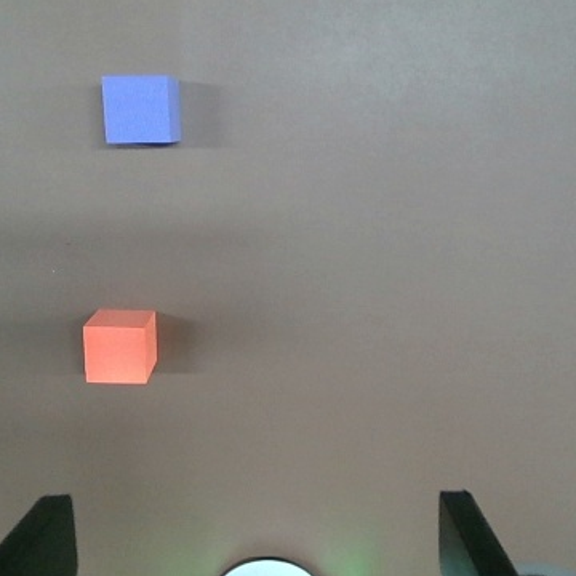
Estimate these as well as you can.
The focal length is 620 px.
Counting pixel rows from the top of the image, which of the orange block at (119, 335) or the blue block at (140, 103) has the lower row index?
the blue block
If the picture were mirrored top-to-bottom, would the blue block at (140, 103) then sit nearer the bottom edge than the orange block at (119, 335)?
yes
